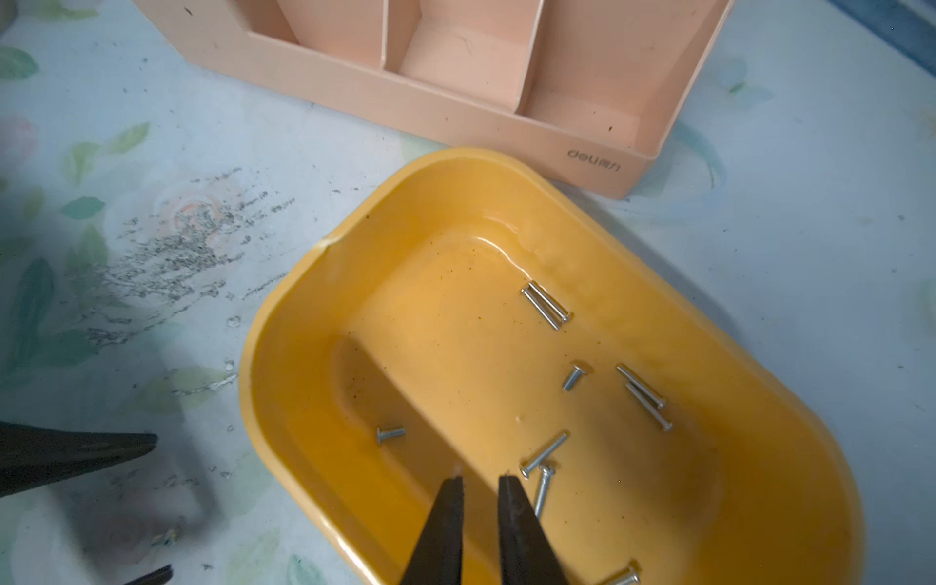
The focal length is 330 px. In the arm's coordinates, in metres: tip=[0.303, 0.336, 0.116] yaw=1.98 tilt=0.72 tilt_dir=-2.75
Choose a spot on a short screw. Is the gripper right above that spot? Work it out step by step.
Short screw: pixel (576, 372)
Going straight down, the gripper lands at: (471, 442)
Gap right in the image ~ 0.063 m
Gap up in the image ~ 0.038 m
Image right, in the arm's axes = (cos(yaw), sin(yaw)) = (cos(1.98), sin(1.98)) = (-0.398, 0.917)
Image up, in the arm's axes = (-sin(yaw), cos(yaw)) = (-0.917, -0.398)
Move = gap right * image right + gap up * image up = 0.063 * (-0.398, 0.917) + 0.038 * (-0.917, -0.398) = (-0.060, 0.043) m
Target = tip + move = (0.303, 0.336) + (-0.060, 0.043) = (0.243, 0.379) m
Distance to move = sqrt((-0.060)**2 + 0.043**2) = 0.074 m
Lined up (within 0.02 m)? 0.074 >= 0.02, so no
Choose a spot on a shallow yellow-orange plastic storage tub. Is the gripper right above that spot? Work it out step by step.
Shallow yellow-orange plastic storage tub: pixel (398, 334)
Going straight down, the gripper lands at: (471, 442)
Gap right in the image ~ -0.047 m
Gap up in the image ~ 0.058 m
Image right, in the arm's axes = (cos(yaw), sin(yaw)) = (cos(1.98), sin(1.98)) = (-0.398, 0.917)
Image up, in the arm's axes = (-sin(yaw), cos(yaw)) = (-0.917, -0.398)
Move = gap right * image right + gap up * image up = -0.047 * (-0.398, 0.917) + 0.058 * (-0.917, -0.398) = (-0.034, -0.066) m
Target = tip + move = (0.303, 0.336) + (-0.034, -0.066) = (0.269, 0.270) m
Distance to move = sqrt((-0.034)**2 + (-0.066)**2) = 0.074 m
Lined up (within 0.02 m)? 0.074 >= 0.02, so no
